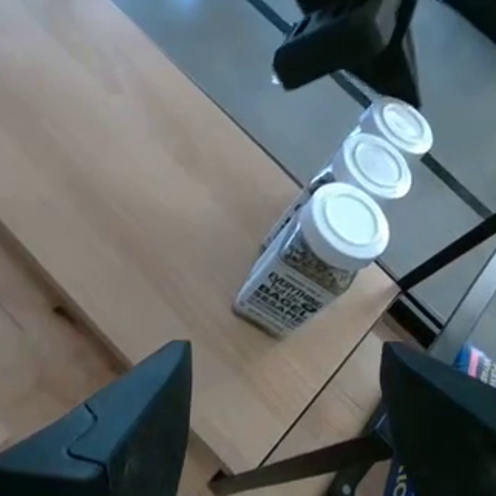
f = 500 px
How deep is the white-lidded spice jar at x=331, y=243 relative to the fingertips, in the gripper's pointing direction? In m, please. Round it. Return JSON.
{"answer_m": 0.13}
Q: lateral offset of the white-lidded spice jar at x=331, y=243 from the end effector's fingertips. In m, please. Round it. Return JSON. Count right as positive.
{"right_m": 0.03}
